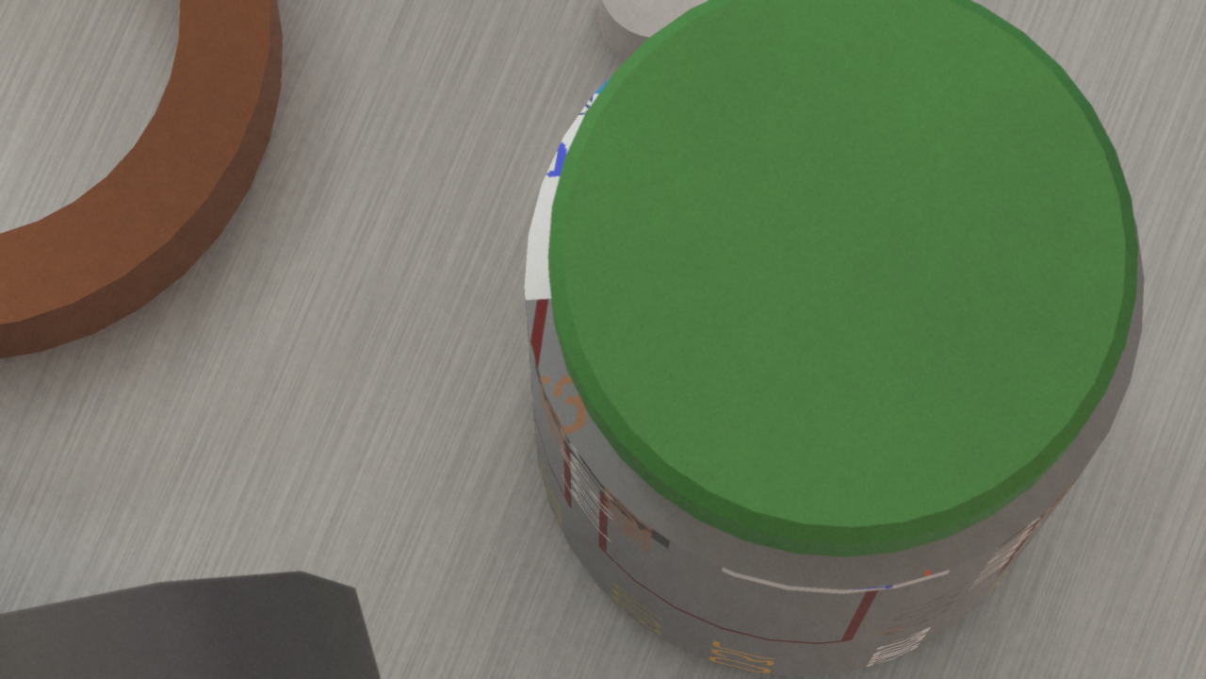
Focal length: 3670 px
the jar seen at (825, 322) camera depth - 49 cm
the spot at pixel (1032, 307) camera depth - 49 cm
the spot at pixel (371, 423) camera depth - 62 cm
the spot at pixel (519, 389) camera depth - 62 cm
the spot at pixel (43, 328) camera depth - 60 cm
